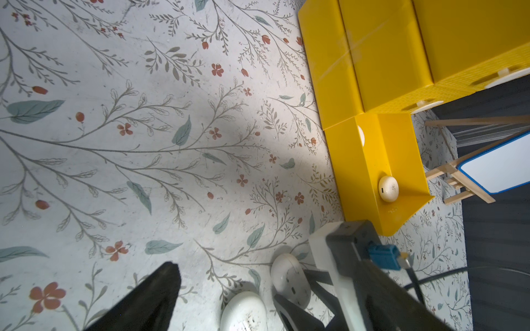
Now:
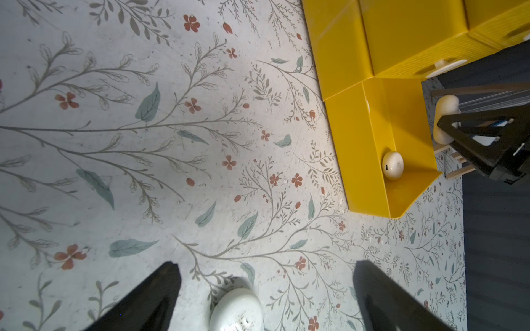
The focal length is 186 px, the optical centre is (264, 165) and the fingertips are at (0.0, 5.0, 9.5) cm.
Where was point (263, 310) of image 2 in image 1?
[267, 314]
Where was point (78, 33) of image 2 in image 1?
[137, 80]
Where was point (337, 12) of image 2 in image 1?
[335, 60]
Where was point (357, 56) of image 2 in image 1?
[350, 96]
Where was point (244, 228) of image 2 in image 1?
[252, 238]
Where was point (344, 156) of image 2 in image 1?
[341, 178]
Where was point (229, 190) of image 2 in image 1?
[241, 204]
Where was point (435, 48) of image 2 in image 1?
[411, 94]
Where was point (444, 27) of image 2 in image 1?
[415, 80]
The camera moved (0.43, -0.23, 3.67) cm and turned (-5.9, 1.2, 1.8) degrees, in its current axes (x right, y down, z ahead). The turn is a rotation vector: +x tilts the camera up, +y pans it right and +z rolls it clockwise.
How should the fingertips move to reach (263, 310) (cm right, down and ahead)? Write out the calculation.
Same point in image 1: (267, 314)
Lens distortion: small
Without the rotation = (267, 314) rotated by (5.9, -1.2, -1.8) degrees = (267, 285)
Shift in y = 285 - 310 = -25 px
Pixels from centre = 285 - 165 = 120 px
Depth = (focal length * move down - pixels from centre * move ahead) / shift = (186 * (-0.23) - 120 * 3.67) / (-25) = (-42.78 - 440.4) / (-25) = -483.18 / (-25) = 19.3 cm
Right of the camera ≈ -0.1 cm
Down from the camera ≈ 14.1 cm
Offset = (right, down, depth) - fingertips = (-0.1, 14.1, 19.3) - (0.0, 5.0, 9.5) = (-0.1, 9.1, 9.8) cm
Would the fingertips close on that exact spot? no
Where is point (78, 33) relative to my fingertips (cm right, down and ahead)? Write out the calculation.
Same point in image 1: (137, 80)
Lens distortion: small
Without the rotation = (137, 80) rotated by (5.9, -1.2, -1.8) degrees = (121, 59)
Shift in x = 121 - 78 = 43 px
Pixels from centre = 121 - 264 = -143 px
Depth = (focal length * move right - pixels from centre * move ahead) / shift = (186 * 0.43 - (-143) * 3.67) / 43 = (79.98 - (-524.81)) / 43 = 604.79 / 43 = 14.1 cm
Right of the camera ≈ -14.1 cm
Down from the camera ≈ -9.4 cm
Offset = (right, down, depth) - fingertips = (-14.1, -9.4, 14.1) - (0.0, 5.0, 9.5) = (-14.1, -14.4, 4.6) cm
Would the fingertips close on that exact spot? no
